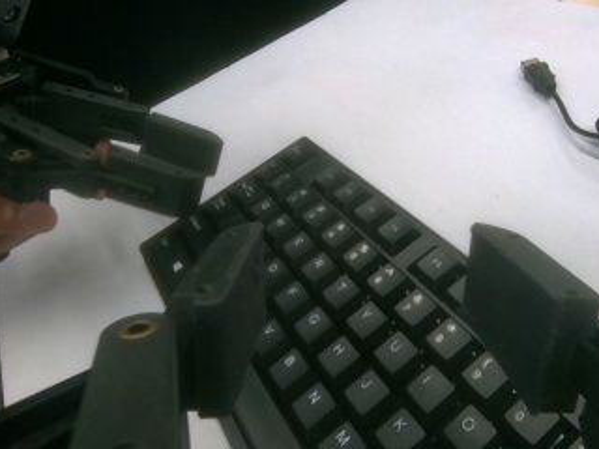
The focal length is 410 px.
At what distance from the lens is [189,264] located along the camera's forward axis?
227 mm

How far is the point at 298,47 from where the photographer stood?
409 mm

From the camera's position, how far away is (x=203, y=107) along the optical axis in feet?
1.237

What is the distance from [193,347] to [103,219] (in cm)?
26.5

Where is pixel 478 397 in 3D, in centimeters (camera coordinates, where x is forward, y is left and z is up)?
(14.2, -6.4, -6.2)

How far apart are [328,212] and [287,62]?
0.230 meters

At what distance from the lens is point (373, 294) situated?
0.182 m

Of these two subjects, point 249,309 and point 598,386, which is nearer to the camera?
point 598,386

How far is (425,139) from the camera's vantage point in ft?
0.886

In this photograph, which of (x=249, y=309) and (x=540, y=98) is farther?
(x=540, y=98)

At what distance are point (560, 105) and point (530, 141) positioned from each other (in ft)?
0.105

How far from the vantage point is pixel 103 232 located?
0.295 metres

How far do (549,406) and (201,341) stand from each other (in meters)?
0.065

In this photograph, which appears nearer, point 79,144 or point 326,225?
point 79,144

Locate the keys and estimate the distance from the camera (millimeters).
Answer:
(382,277), 184 millimeters

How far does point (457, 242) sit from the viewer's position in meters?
0.211

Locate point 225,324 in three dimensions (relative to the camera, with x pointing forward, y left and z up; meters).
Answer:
(0.072, 0.013, -0.017)

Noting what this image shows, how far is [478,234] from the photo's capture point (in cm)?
9.3
